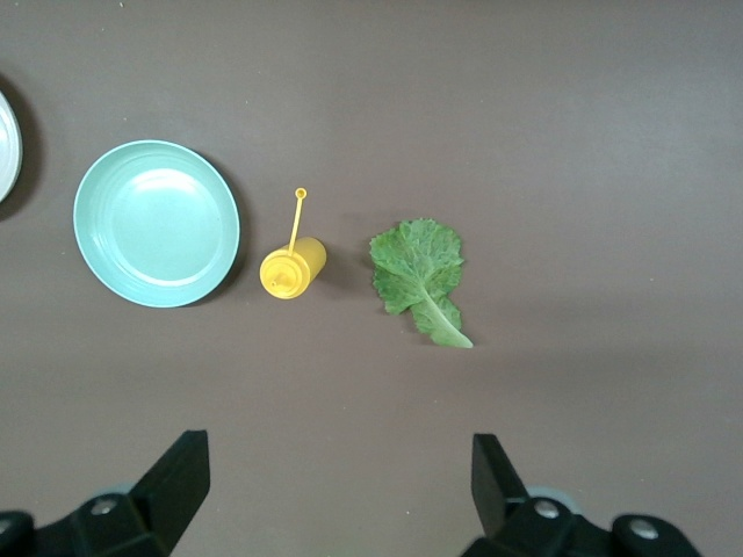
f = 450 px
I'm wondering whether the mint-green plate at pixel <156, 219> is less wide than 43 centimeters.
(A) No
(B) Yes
(B)
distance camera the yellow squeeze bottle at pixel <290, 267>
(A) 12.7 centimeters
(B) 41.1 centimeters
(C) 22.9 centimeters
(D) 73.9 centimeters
(B)
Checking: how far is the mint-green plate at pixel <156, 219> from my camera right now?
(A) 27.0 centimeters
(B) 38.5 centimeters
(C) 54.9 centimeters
(C)
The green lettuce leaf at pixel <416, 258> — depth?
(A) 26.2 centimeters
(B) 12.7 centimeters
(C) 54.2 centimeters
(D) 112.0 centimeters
(C)
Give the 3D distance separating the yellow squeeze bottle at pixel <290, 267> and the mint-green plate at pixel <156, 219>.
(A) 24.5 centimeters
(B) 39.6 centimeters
(A)
